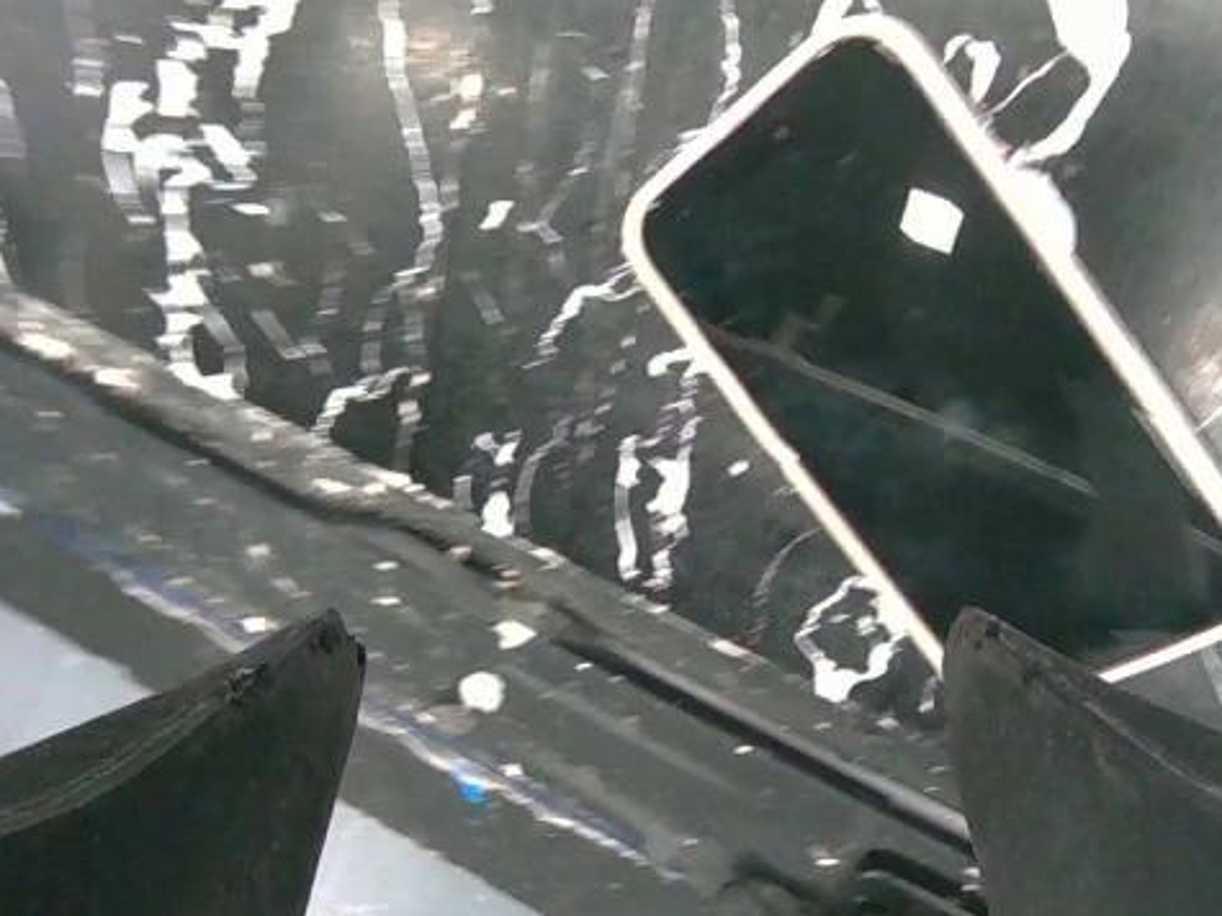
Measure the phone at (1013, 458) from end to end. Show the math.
Actual size ≈ 15.3 cm
Edge pixels: (738, 100), (1168, 659)
Apparent size = √((1168 - 738)² + (659 - 100)²) = 705 px
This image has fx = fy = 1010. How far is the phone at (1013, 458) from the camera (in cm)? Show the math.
Depth = focal length × actual size / apparent size = 1010 × 15.3 / 705 = 21.9 cm
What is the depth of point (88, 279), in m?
0.312
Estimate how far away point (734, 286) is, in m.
0.222
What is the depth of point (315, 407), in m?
0.300
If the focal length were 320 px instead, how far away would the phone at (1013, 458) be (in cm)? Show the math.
Depth = focal length × actual size / apparent size = 320 × 15.3 / 705 = 6.9 cm
